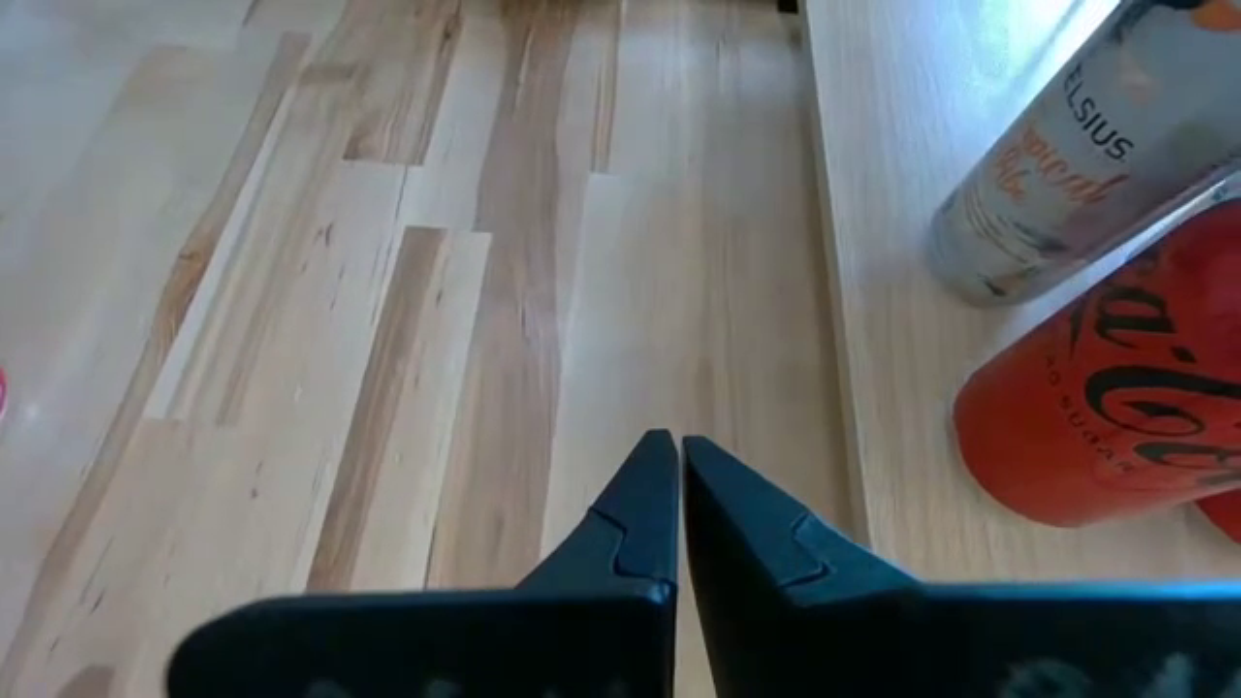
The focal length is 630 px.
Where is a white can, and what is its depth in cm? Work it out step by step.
Location: (1121, 142)
Opposite edges: (1039, 93), (1168, 210)
Apparent size = √((1168 - 1039)² + (210 - 93)²) = 174 px
Physical size ≈ 5.5 cm
Depth = focal length × physical size / apparent size = 630 × 5.5 / 174 = 19.9 cm
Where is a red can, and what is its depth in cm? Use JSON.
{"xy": [1096, 415], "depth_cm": 17.4}
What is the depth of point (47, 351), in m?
0.28
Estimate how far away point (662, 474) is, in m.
0.09
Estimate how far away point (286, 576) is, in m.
0.24
